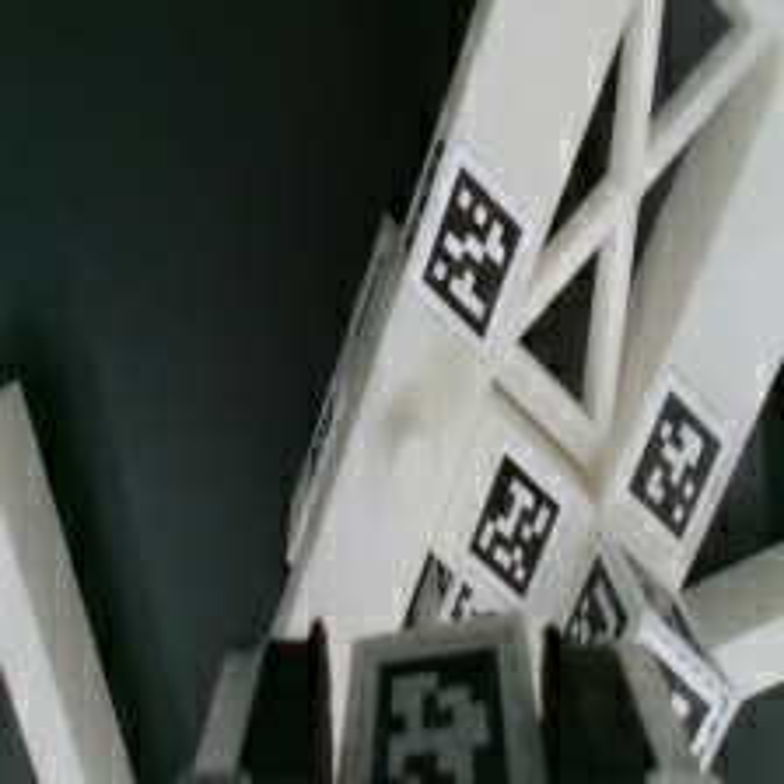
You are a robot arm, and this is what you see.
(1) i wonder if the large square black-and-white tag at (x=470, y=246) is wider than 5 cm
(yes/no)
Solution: no
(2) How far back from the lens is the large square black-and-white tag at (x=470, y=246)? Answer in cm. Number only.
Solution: 14.6
